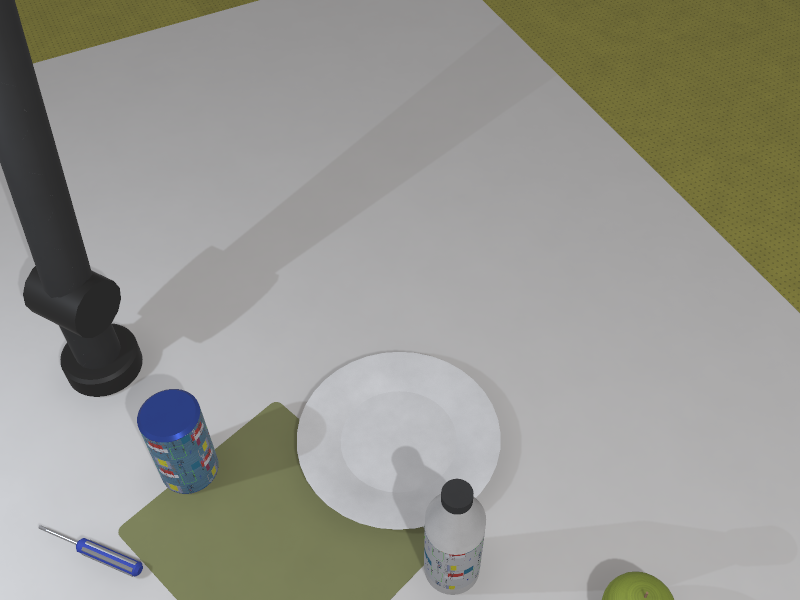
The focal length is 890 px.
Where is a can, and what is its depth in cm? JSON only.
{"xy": [178, 440], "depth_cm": 92.5}
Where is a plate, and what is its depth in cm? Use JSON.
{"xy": [396, 437], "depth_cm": 105.2}
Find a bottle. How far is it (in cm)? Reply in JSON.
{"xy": [454, 538], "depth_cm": 84.0}
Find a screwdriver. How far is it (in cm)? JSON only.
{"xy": [103, 554], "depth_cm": 95.3}
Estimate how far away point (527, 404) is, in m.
1.08
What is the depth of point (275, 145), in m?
1.39
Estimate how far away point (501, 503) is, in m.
1.00
